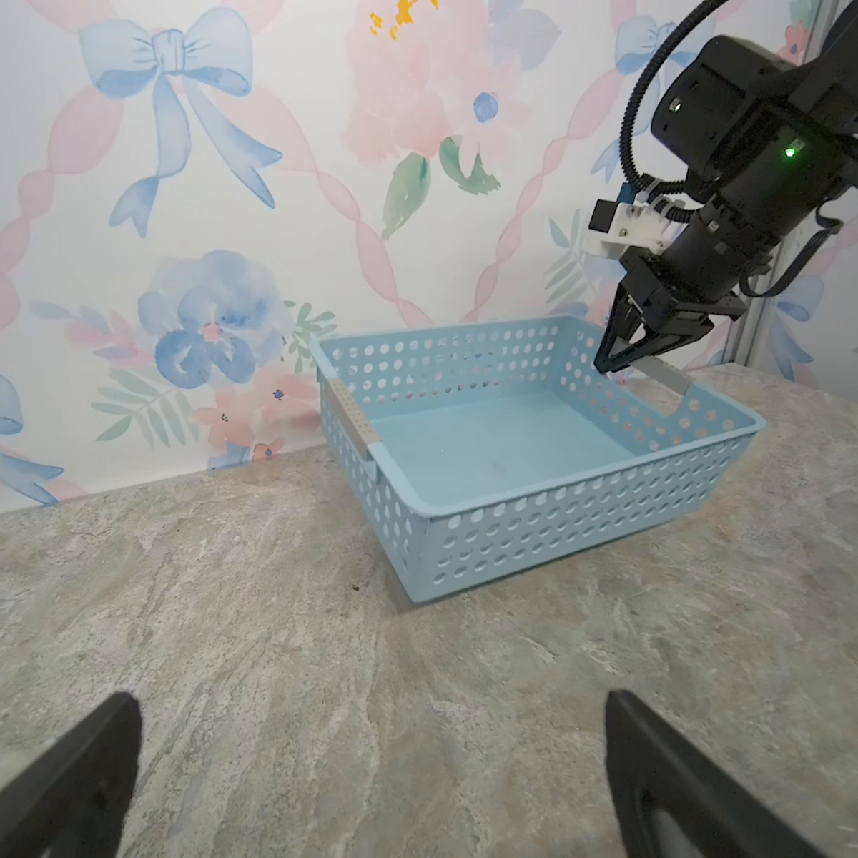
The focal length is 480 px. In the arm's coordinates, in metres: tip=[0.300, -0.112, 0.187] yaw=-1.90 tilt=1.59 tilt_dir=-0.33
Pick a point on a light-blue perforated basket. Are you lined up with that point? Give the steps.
Light-blue perforated basket: at (551, 527)
Where the gripper would land, going straight down: below the image
Gap right in the image ≈ 0.114 m
Gap up in the image ≈ 0.208 m
Image right, in the arm's axes = (cos(yaw), sin(yaw)) = (cos(-1.90), sin(-1.90)) = (-0.323, -0.946)
Image up, in the arm's axes = (-sin(yaw), cos(yaw)) = (0.946, -0.323)
Move = gap right · image right + gap up · image up = 0.114 · (-0.323, -0.946) + 0.208 · (0.946, -0.323) = (0.160, -0.175) m
Goal = tip + move = (0.300, -0.112) + (0.160, -0.175) = (0.460, -0.287) m
Length of the move = √(0.160² + (-0.175)²) = 0.237 m
Lined up (within 0.02 m)? 0.237 ≥ 0.02, so no
